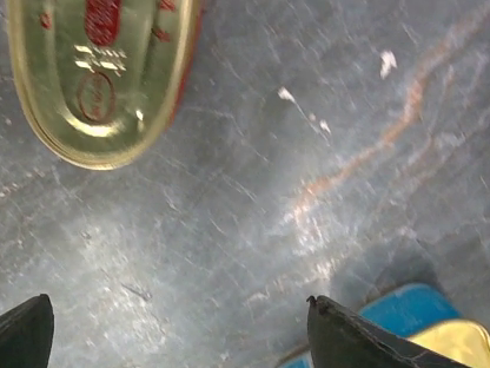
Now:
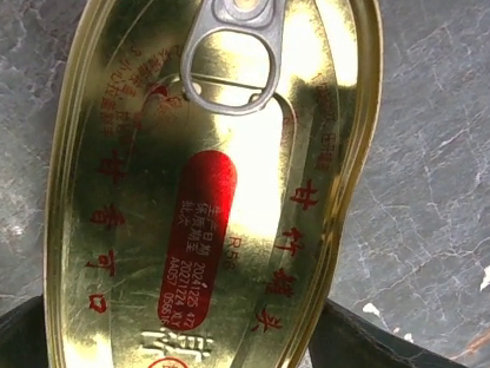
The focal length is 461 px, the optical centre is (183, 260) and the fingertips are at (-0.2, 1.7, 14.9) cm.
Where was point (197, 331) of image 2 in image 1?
[113, 46]
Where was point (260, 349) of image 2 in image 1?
[159, 62]
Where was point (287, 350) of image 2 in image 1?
[178, 62]
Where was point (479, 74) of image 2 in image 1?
out of view
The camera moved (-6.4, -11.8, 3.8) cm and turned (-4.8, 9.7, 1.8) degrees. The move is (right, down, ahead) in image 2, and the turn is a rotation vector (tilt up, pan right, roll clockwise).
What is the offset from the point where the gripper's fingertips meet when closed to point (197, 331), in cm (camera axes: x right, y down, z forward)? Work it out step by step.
Match in image 1: (113, 46)
Lens distortion: small
With the camera's turn undone = (113, 46) rotated by (4.8, -9.7, -1.8) degrees = (17, -10)
Parallax in y = -10 - 331 = -341 px
Pixels from centre = -10 - 260 = -270 px
Depth = (focal length * move down - pixels from centre * move ahead) / parallax = (461 * (-11.8) - (-270) * 3.8) / (-341) = (-5439.8 - (-1026)) / (-341) = -4413.8 / (-341) = 12.9 cm
Right of the camera = (x - centre x) * depth / focal length = (197 - 183) * 12.9 / 461 = 0.4 cm
Down from the camera = (y - centre y) * depth / focal length = (331 - 260) * 12.9 / 461 = 2.0 cm
Offset = (right, down, depth) - fingertips = (0.4, 2.0, 12.9) - (-0.2, 1.7, 14.9) = (0.6, 0.3, -2.0) cm
Is that point where the fingertips would close? maybe
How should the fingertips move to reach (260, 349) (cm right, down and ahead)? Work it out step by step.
Match in image 1: (159, 62)
Lens distortion: small
With the camera's turn undone = (159, 62) rotated by (4.8, -9.7, -1.8) degrees = (69, 11)
Parallax in y = 11 - 349 = -338 px
Pixels from centre = 11 - 260 = -249 px
Depth = (focal length * move down - pixels from centre * move ahead) / parallax = (461 * (-11.8) - (-249) * 3.8) / (-338) = (-5439.8 - (-946.2)) / (-338) = -4493.6 / (-338) = 13.3 cm
Right of the camera = (x - centre x) * depth / focal length = (260 - 183) * 13.3 / 461 = 2.2 cm
Down from the camera = (y - centre y) * depth / focal length = (349 - 260) * 13.3 / 461 = 2.6 cm
Offset = (right, down, depth) - fingertips = (2.2, 2.6, 13.3) - (-0.2, 1.7, 14.9) = (2.4, 0.9, -1.6) cm
Is that point where the fingertips would close? maybe
